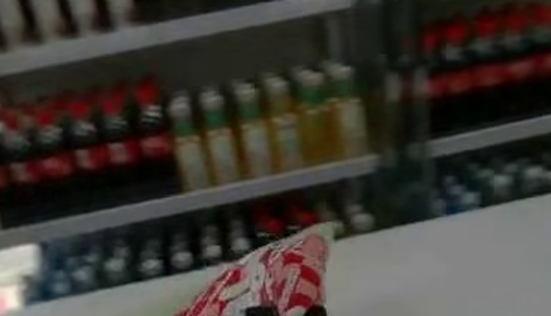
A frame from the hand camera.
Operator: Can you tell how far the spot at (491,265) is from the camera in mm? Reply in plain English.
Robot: That's 481 mm.
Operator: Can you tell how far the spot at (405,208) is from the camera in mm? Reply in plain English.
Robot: That's 1078 mm.
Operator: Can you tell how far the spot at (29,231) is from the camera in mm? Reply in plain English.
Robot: That's 1035 mm.
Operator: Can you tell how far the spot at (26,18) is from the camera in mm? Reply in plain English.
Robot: That's 1006 mm.
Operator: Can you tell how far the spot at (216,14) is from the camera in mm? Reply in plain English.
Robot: That's 1007 mm.
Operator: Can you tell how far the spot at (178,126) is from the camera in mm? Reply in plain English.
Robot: That's 1059 mm.
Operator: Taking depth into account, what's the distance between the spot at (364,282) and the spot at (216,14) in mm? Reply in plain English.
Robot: Just about 693 mm.
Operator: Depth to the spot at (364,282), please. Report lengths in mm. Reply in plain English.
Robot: It's about 486 mm away.
